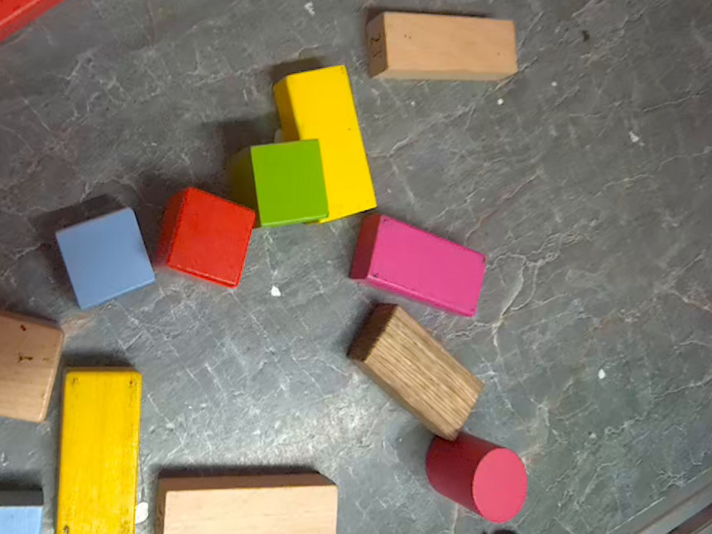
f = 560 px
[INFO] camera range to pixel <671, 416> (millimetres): 377
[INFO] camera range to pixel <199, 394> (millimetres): 226
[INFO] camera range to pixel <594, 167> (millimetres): 349
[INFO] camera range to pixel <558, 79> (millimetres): 336
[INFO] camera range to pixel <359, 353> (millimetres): 258
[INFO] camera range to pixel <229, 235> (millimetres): 203
